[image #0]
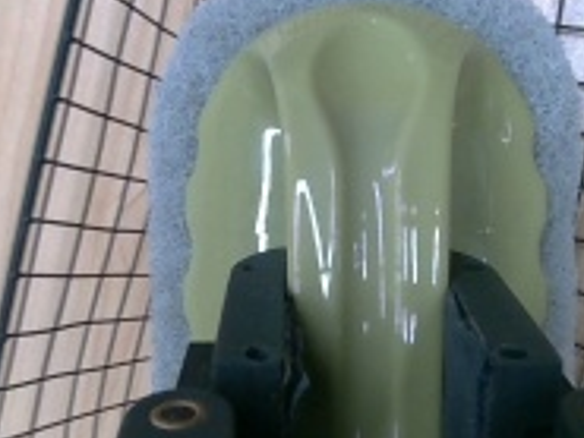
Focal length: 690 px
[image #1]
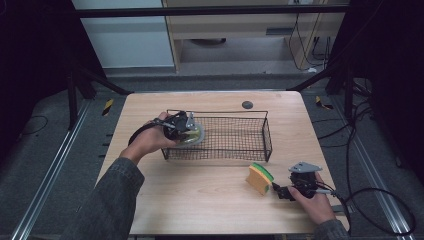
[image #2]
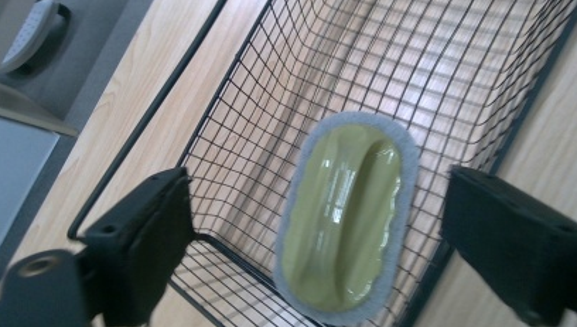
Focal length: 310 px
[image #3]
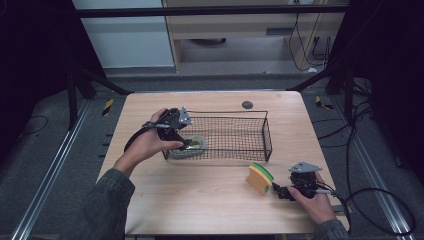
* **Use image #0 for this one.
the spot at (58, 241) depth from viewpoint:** 9.7in
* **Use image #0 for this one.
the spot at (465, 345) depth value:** 3.1in
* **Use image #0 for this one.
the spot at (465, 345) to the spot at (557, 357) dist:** 0.4in
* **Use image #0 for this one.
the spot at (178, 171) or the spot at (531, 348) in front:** the spot at (531, 348)
